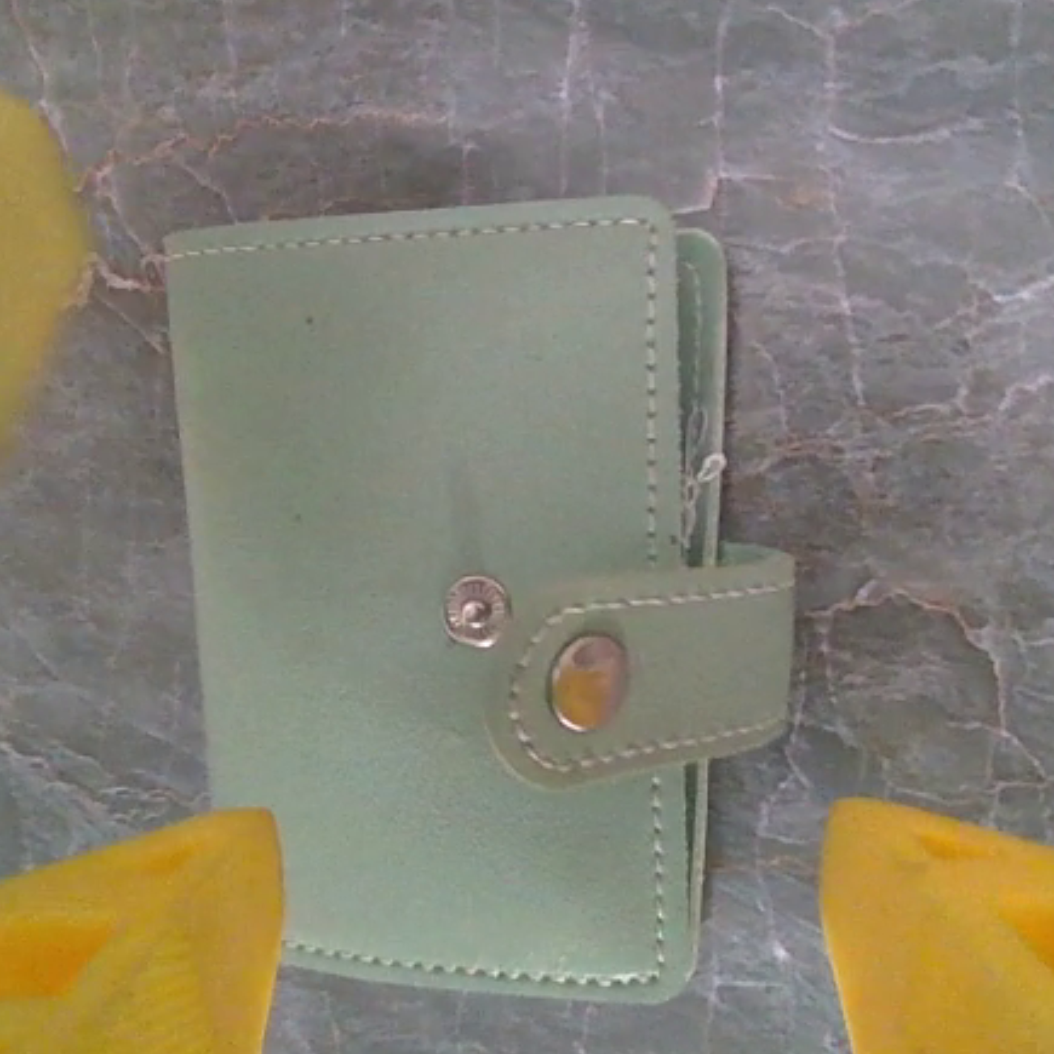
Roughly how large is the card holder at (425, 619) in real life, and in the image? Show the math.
Actual size ≈ 10.7 cm
Opposite edges: (461, 210), (528, 994)
Size in pixels = √((528 − 461)² + (994 − 210)²) = 787 px
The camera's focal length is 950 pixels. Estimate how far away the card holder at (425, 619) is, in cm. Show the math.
Depth = focal length × actual size ÷ size in pixels = 950 × 10.7 ÷ 787 = 12.9 cm
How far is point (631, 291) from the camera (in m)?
0.124
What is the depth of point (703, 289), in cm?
13.0
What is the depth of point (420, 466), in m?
0.128
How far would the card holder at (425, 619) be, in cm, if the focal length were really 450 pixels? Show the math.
Depth = focal length × actual size ÷ size in pixels = 450 × 10.7 ÷ 787 = 6.1 cm
